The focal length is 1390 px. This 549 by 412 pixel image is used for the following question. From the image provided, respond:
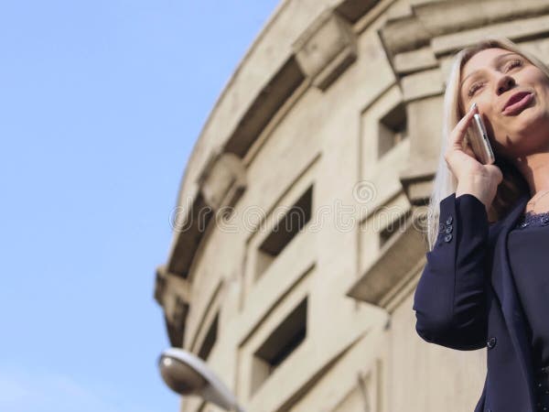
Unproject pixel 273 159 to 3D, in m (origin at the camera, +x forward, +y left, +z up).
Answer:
(22.01, 0.02, 0.73)

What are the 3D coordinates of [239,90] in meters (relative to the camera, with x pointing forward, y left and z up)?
(22.60, 0.57, 1.88)

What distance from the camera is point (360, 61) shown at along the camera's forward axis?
2032 cm

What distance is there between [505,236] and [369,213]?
1389cm

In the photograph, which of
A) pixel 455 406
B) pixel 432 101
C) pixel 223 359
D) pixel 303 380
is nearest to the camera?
pixel 455 406

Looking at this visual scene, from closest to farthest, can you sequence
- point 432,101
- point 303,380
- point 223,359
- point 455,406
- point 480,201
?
point 480,201 < point 455,406 < point 432,101 < point 303,380 < point 223,359

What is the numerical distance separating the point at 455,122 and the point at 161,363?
725 centimetres

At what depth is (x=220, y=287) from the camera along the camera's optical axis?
76.3 ft

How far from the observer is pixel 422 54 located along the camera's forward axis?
10.1 meters

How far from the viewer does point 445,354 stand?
8.30 meters

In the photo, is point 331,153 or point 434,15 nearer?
point 434,15

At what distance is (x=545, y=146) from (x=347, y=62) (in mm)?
15681

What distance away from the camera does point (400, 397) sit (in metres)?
8.80

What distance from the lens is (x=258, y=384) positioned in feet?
67.8

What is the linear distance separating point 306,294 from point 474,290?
14869mm

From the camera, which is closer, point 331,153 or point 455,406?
point 455,406

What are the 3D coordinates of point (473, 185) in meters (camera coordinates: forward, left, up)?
(4.80, -0.69, 0.07)

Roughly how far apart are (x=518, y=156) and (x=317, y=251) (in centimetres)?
1437

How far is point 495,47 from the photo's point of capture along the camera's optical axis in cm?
546

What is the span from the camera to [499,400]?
4161 mm

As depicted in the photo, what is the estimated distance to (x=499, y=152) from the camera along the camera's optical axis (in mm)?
5041

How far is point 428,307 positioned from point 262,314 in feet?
53.1

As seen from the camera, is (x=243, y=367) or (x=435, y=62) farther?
(x=243, y=367)
